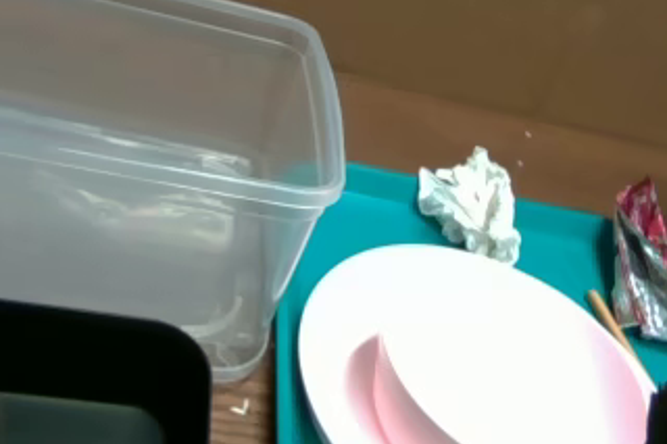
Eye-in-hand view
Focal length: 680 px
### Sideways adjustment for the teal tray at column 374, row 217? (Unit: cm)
right 3

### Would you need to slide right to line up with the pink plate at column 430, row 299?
yes

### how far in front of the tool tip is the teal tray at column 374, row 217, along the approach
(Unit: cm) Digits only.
31

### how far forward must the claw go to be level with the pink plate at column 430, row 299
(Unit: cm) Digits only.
23

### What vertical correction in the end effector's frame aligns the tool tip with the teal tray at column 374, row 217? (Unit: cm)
down 15

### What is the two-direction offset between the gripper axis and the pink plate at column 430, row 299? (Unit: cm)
right 6, then down 15

